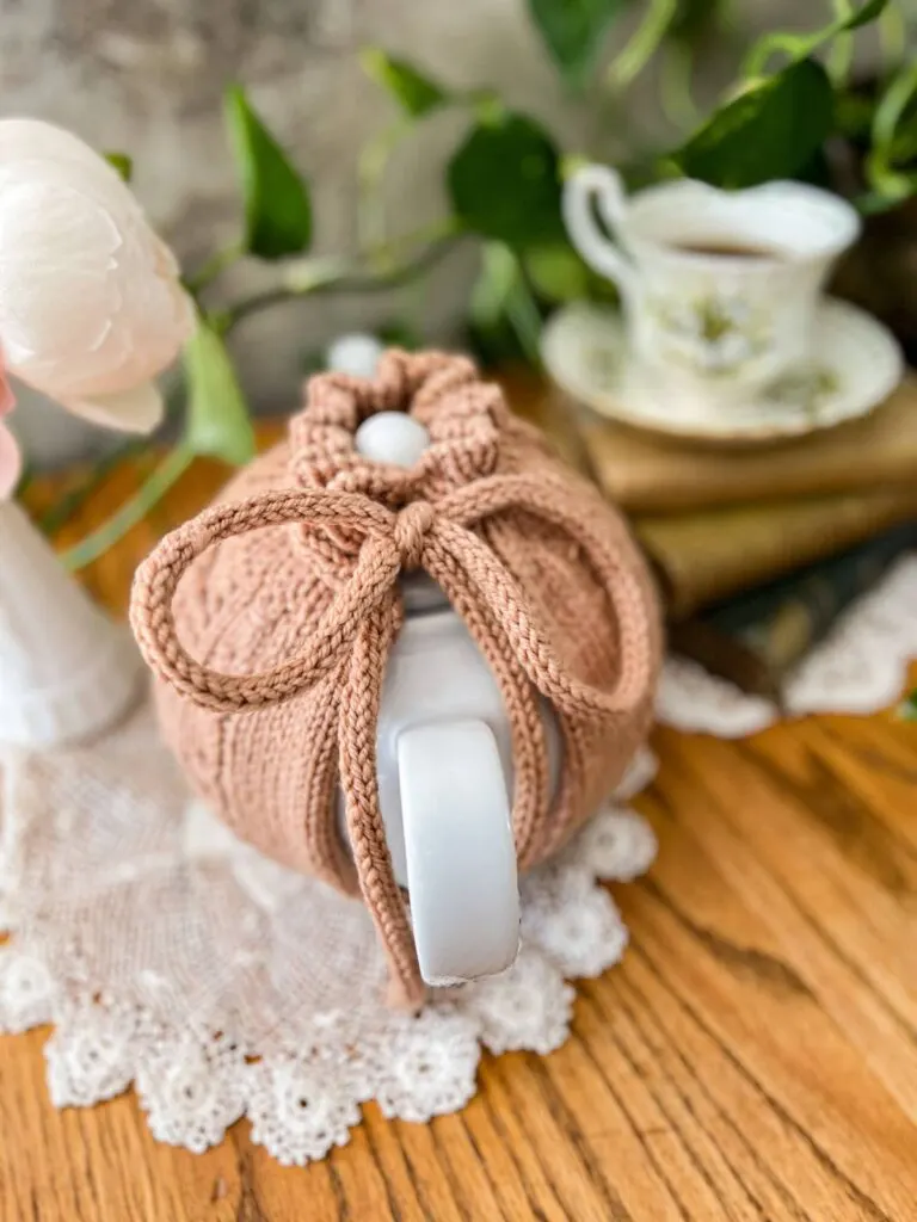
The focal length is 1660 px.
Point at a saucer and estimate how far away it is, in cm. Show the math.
Position in the image: (750, 420)
Edge pixels: (547, 369), (899, 382)
Size in the image = √((899 − 547)² + (382 − 369)²) = 352 px
Real size ≈ 14.4 cm
Depth = focal length × real size / size in the image = 1660 × 14.4 / 352 = 67.9 cm
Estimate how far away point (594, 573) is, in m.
0.52
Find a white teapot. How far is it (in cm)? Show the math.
Position in the image: (447, 769)
Edge pixels: (398, 412), (471, 979)
Size in the image = √((471 − 398)² + (979 − 412)²) = 572 px
Real size ≈ 15.6 cm
Depth = focal length × real size / size in the image = 1660 × 15.6 / 572 = 45.3 cm
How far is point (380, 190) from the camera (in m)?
0.77
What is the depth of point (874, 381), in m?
0.67
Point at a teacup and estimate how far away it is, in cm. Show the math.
Position in the image: (713, 275)
Edge pixels: (566, 223), (816, 312)
Size in the image = √((816 − 566)² + (312 − 223)²) = 265 px
Real size ≈ 10.4 cm
Depth = focal length × real size / size in the image = 1660 × 10.4 / 265 = 65.1 cm
